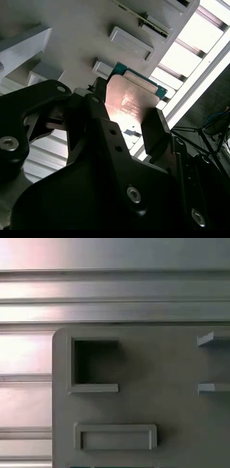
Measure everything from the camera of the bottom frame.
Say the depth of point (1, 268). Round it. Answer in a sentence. The depth of point (1, 268) is 29 cm.
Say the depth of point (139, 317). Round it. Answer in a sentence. The depth of point (139, 317) is 29 cm.
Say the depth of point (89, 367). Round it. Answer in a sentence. The depth of point (89, 367) is 28 cm.
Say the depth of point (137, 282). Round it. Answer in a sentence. The depth of point (137, 282) is 29 cm.
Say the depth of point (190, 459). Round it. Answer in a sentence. The depth of point (190, 459) is 27 cm.
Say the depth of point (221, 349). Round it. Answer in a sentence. The depth of point (221, 349) is 28 cm.
